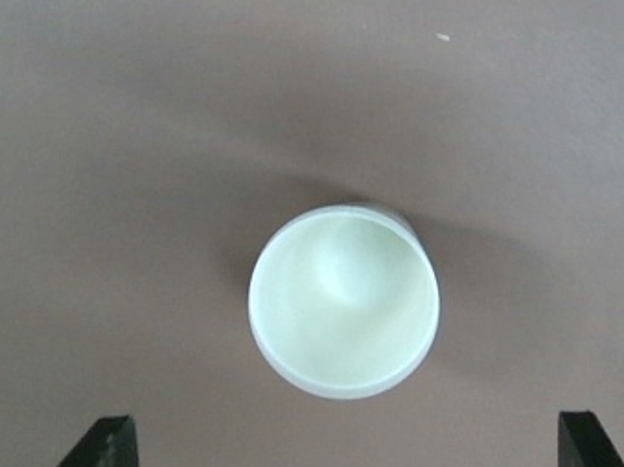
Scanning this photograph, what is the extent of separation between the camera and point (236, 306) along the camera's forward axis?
0.384m

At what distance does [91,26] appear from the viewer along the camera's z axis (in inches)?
14.67

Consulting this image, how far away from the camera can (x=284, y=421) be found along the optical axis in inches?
15.38

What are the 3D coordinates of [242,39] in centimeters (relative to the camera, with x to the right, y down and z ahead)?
(-3.5, -9.8, 35.9)

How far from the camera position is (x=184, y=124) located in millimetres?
372

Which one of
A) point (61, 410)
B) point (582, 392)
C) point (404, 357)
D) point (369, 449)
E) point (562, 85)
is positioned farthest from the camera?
point (61, 410)

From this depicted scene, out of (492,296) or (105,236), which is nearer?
(492,296)

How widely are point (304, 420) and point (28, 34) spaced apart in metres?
0.248

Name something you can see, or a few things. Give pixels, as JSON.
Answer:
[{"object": "cup", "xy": [348, 302]}]

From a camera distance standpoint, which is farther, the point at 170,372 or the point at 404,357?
the point at 170,372

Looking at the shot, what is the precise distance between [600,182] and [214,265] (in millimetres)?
201

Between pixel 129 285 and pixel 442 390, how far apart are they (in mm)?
173

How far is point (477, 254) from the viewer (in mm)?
355

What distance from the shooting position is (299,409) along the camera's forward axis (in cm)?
38.8

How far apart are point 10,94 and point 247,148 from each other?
0.428ft

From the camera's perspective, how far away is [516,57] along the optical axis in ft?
1.095

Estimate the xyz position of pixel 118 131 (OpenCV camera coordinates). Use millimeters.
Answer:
(-100, -54, 380)

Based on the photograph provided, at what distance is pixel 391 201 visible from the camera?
35.9cm
